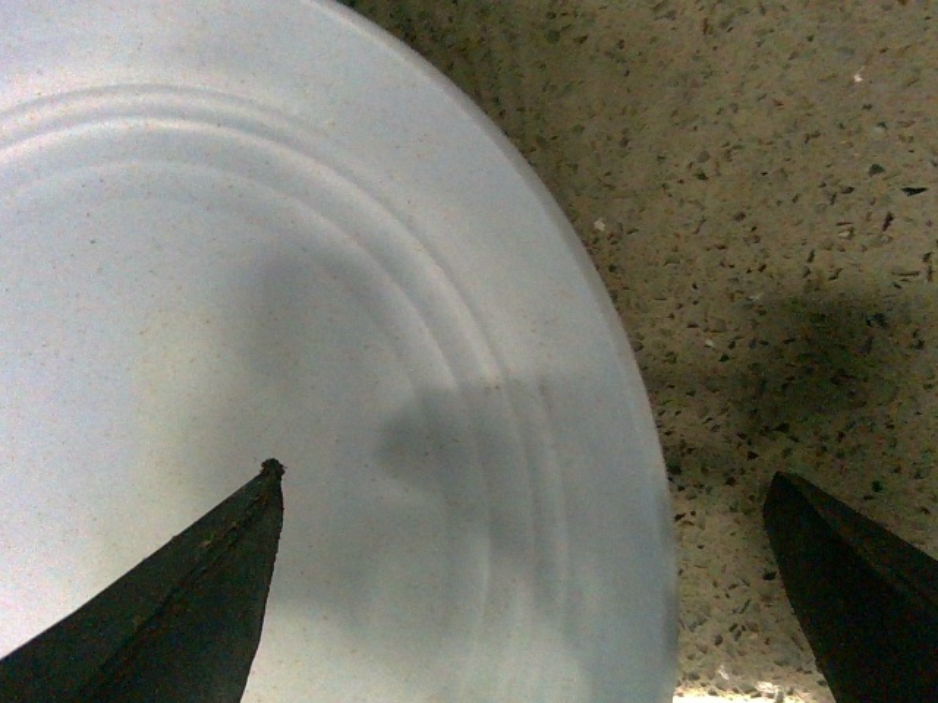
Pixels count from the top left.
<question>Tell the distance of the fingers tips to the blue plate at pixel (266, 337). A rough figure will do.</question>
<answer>about 0.06 metres</answer>
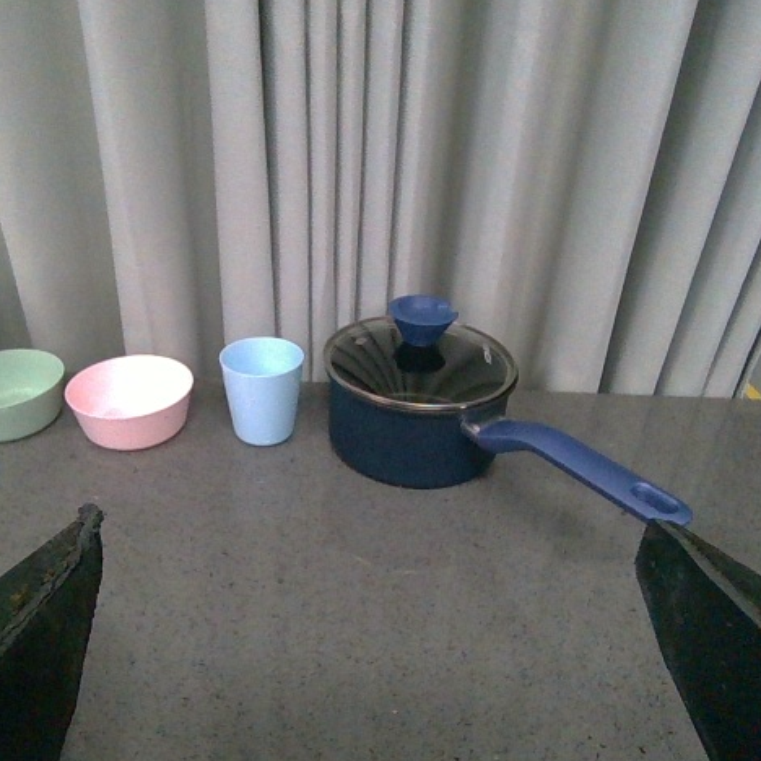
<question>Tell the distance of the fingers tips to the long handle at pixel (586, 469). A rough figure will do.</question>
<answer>about 0.35 metres</answer>
